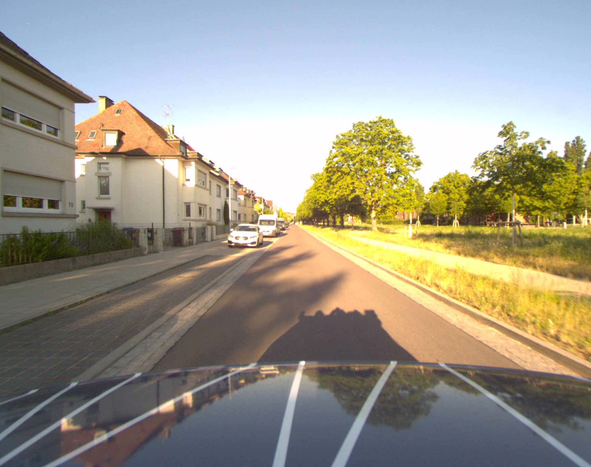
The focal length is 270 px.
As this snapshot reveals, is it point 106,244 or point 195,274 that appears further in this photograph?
point 106,244

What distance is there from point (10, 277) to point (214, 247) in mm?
11161

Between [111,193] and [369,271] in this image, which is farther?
[111,193]

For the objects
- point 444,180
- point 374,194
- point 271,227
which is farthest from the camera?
point 444,180

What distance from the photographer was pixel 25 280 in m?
6.91

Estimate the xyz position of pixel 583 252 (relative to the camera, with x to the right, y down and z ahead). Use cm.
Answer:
(967, 64, 891)

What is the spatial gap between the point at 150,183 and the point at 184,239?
8.92m

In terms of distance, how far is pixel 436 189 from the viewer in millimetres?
59724

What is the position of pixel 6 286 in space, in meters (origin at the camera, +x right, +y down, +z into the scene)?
(-6.62, 1.21, 6.46)

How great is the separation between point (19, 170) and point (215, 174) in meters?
23.3

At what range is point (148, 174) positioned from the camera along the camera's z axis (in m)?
22.4

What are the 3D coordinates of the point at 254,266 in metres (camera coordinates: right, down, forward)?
(-1.53, 1.25, 10.47)

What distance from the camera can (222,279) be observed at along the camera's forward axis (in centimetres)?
817

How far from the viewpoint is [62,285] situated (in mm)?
6945

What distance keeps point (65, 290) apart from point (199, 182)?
1986 centimetres

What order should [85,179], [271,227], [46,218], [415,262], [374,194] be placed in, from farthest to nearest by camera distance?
[374,194], [271,227], [85,179], [46,218], [415,262]

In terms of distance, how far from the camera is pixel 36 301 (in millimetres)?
5696

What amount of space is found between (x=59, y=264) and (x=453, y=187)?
59700mm

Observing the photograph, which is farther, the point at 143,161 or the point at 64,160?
the point at 143,161

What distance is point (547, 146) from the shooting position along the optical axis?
962 cm

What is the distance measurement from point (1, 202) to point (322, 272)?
10.8 meters

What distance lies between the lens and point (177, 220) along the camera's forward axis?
74.2 ft

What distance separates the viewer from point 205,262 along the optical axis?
11.6 meters
